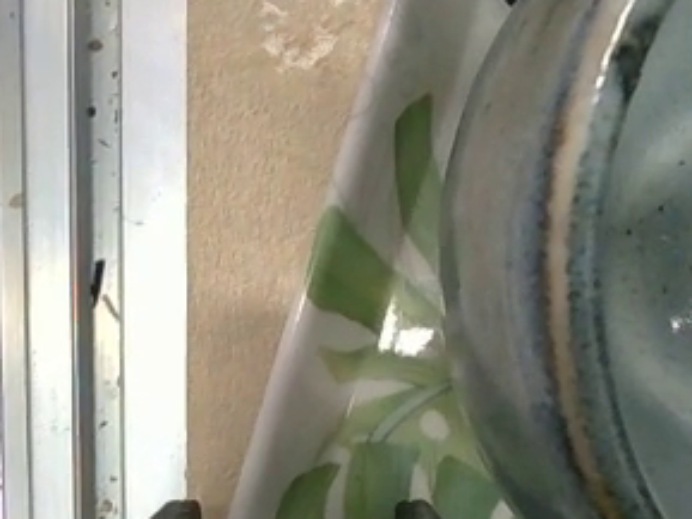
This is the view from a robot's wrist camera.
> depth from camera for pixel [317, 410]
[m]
0.143 meters.
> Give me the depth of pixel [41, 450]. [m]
0.217 meters.
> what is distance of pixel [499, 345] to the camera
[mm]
87 millimeters.
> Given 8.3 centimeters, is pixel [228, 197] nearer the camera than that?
No.
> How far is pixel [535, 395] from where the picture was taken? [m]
0.079 meters.
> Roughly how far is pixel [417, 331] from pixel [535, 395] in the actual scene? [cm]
6.5 centimeters.
